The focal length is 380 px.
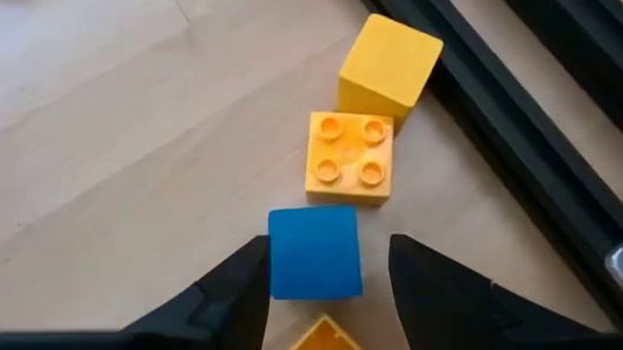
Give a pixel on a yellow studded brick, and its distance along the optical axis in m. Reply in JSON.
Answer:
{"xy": [350, 159], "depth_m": 0.144}

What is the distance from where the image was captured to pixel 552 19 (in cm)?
16.7

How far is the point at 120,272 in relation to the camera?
0.157 metres

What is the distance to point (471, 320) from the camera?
0.227 ft

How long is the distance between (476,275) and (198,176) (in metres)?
0.125

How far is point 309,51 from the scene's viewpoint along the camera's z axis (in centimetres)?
18.0

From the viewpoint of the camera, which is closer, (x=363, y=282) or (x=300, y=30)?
(x=363, y=282)

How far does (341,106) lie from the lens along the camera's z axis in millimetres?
161

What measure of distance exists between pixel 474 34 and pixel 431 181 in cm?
6.2

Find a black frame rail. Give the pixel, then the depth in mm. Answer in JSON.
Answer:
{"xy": [512, 117], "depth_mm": 149}

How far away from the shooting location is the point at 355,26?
183mm

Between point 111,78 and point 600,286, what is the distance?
22.5cm

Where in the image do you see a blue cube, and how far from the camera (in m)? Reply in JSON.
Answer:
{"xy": [316, 252], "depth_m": 0.128}

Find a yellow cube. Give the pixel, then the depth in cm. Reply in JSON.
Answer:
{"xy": [389, 64], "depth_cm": 14.3}

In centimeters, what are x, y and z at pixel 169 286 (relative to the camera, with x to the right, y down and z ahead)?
(-5.9, 4.7, 15.5)

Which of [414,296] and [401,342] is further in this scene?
[401,342]

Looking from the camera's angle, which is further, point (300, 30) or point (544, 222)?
point (300, 30)

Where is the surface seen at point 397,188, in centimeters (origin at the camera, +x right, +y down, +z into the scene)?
(3.6, 0.6, 16.2)

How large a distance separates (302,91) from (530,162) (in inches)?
3.85

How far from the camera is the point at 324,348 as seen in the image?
0.127m

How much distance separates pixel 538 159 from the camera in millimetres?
144
